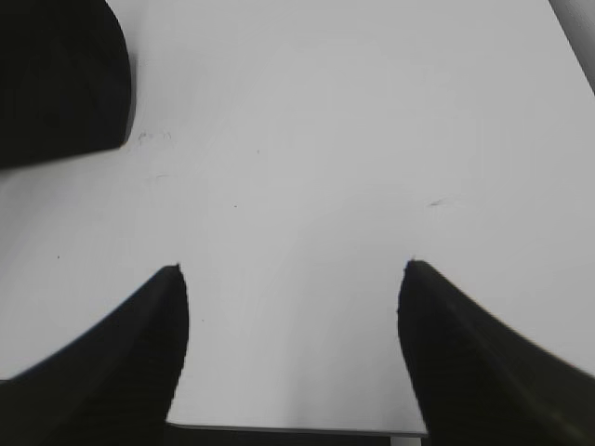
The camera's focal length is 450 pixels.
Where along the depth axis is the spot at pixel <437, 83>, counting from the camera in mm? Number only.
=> 484
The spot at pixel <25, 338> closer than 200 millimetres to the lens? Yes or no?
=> no
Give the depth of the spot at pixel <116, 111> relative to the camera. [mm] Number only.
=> 436
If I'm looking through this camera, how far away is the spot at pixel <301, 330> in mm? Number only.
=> 344
